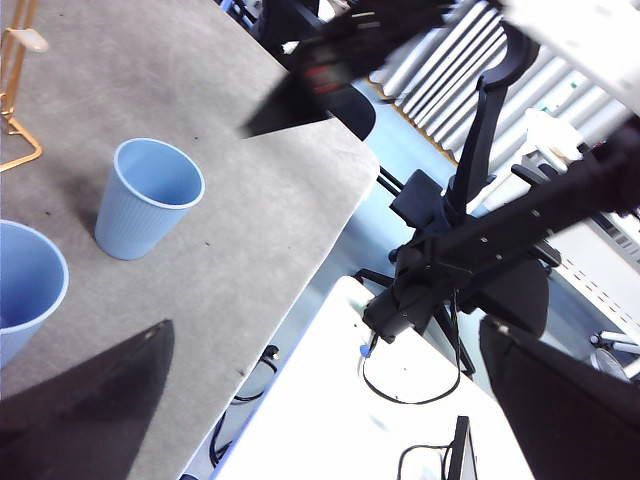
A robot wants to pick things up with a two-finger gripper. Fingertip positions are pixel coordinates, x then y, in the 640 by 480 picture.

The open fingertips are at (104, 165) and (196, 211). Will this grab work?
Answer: Yes

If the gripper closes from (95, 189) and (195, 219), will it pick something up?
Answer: Yes

